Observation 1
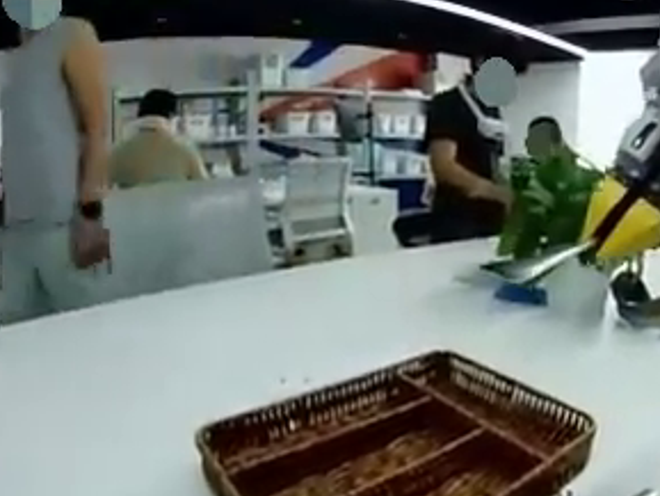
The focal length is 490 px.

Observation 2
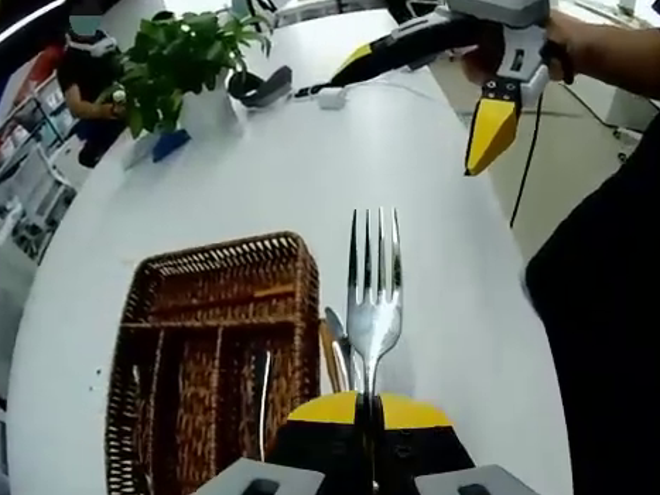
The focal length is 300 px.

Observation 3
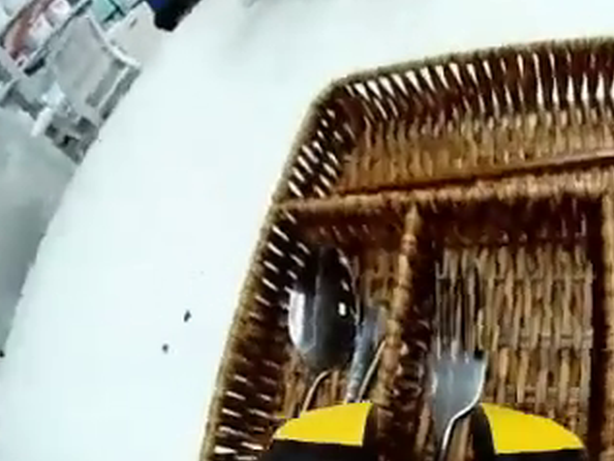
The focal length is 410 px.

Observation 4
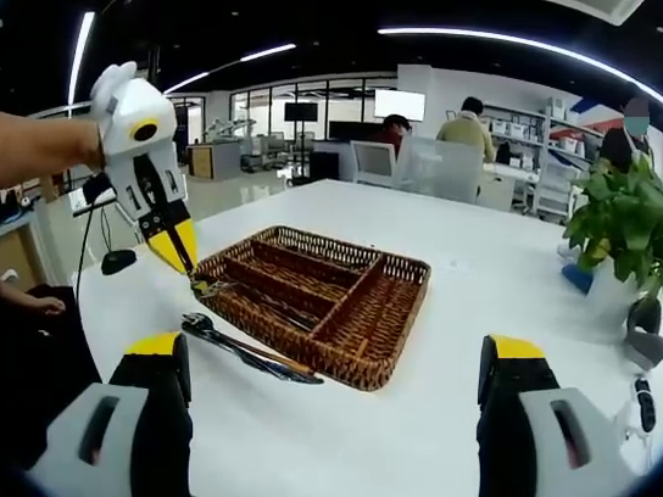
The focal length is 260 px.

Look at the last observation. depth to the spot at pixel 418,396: 25.9 cm
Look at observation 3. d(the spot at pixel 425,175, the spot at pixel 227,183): 19.8 cm
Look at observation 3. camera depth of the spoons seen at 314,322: 21.3 cm
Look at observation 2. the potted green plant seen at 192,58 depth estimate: 44.6 cm
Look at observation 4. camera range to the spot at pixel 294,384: 27.6 cm
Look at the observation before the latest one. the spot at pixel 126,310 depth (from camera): 37.9 cm
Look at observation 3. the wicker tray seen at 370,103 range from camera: 26.4 cm
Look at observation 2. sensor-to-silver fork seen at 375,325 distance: 13.0 cm
